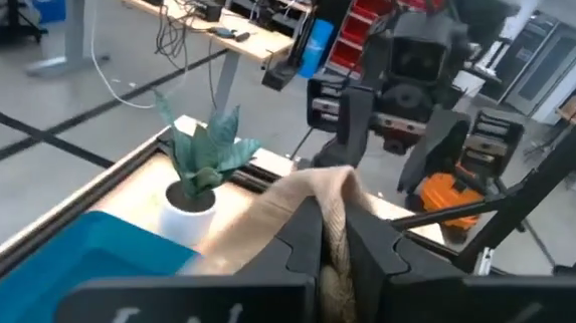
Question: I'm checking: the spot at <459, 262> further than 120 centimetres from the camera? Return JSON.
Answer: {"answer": false}

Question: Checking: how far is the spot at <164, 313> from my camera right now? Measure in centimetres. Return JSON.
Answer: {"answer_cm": 3.5}

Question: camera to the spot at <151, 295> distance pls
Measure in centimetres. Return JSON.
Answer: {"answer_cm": 3.5}

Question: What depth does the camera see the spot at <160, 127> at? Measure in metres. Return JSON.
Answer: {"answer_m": 2.328}

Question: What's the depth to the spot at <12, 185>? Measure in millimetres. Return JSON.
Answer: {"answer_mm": 1557}

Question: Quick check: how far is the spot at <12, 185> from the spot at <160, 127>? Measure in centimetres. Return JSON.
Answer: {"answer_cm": 93.0}

